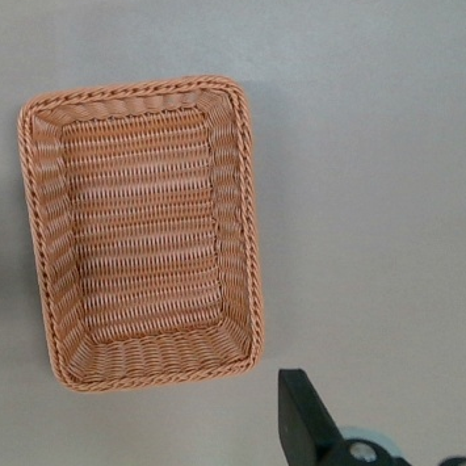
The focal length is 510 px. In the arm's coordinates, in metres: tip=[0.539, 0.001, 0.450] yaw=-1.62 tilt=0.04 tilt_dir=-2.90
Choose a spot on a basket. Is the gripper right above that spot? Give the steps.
Basket: pixel (138, 172)
Going straight down, the gripper lands at: (146, 189)
Gap right in the picture ≈ -0.009 m
Gap up in the picture ≈ 0.021 m
Picture right, in the arm's axes = (cos(yaw), sin(yaw)) = (cos(-1.62), sin(-1.62)) = (-0.049, -0.999)
Picture up, in the arm's axes = (-sin(yaw), cos(yaw)) = (0.999, -0.049)
Move = gap right * picture right + gap up * picture up = -0.009 * (-0.049, -0.999) + 0.021 * (0.999, -0.049) = (0.021, 0.008) m
New position = tip + move = (0.539, 0.001) + (0.021, 0.008) = (0.560, 0.009) m
Length of the move = sqrt(0.021^2 + 0.008^2) = 0.022 m
Lined up (within 0.02 m)? 0.022 >= 0.02, so no
